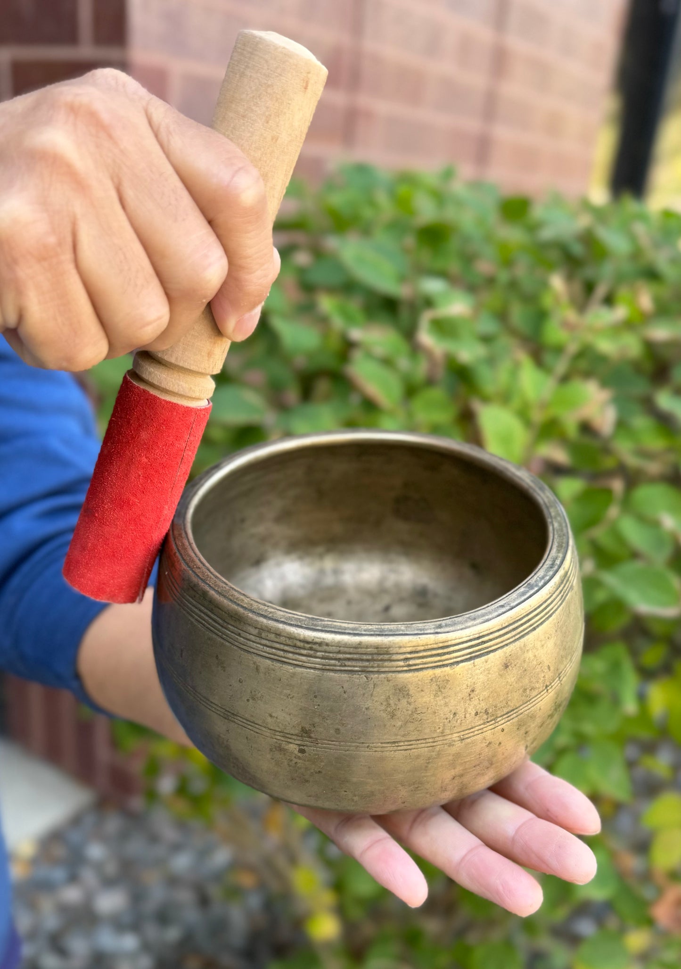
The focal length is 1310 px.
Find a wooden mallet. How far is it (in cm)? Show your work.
Position in the image: (184, 367)
Endpoints: (99, 596), (292, 42)
Span in pixels = sqrt((292 - 99)**2 + (596 - 42)**2) = 587 px
Actual span ~ 18.3 cm
Distance from the camera = focal length * actual span / span in pixels = 1310 * 18.3 / 587 = 40.8 cm
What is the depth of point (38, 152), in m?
0.360
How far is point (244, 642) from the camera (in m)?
0.388
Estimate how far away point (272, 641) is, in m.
0.384
